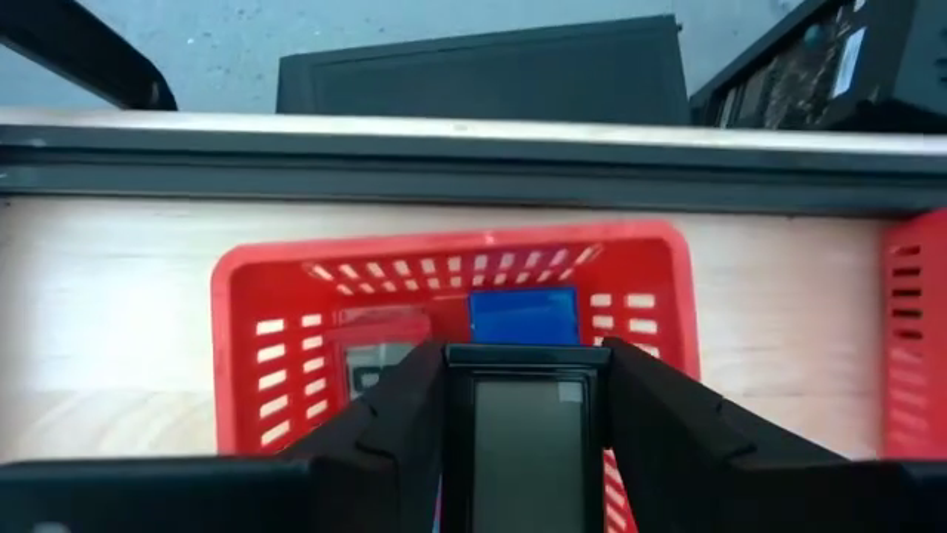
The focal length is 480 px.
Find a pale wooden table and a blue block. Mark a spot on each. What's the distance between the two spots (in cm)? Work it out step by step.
Pale wooden table: pixel (102, 296), depth: about 16.4 cm
Blue block: pixel (521, 314), depth: about 14.7 cm
Offset in the image plane: about 14.3 cm
Depth offset = 16.4 - 14.7 = 1.7 cm
Total distance = sqrt(offset in the image plane^2 + depth offset^2) = sqrt(14.3^2 + 1.7^2) = 14.4 cm
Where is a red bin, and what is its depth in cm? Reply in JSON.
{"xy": [253, 333], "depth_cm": 12.0}
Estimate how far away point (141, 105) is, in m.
0.242
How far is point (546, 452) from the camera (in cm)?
9.5
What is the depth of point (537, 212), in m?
0.166
